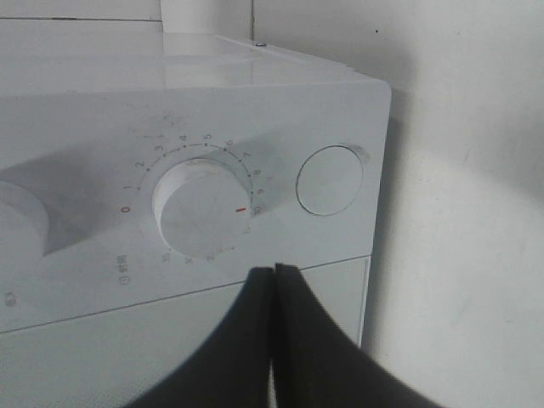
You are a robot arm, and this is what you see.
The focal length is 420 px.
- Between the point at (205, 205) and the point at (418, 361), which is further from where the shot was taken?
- the point at (418, 361)
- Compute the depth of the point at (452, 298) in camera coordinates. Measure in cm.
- ~19.8 centimetres
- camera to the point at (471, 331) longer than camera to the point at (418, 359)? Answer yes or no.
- no
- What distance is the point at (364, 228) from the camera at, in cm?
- ~21.9 centimetres
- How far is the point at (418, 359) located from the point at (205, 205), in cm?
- ~14.8 centimetres
